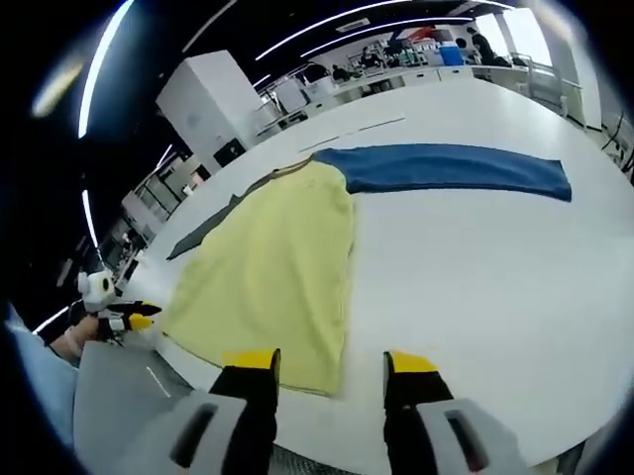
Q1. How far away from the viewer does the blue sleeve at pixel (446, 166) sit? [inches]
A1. 7.8 inches.

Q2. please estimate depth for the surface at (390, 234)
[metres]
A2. 0.179 metres.

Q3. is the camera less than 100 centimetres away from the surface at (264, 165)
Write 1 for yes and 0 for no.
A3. 1

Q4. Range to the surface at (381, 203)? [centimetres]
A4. 21.3 centimetres.

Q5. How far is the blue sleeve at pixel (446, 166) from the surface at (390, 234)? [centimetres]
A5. 11.8 centimetres.

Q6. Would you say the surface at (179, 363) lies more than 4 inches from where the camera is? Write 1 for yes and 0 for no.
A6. 1

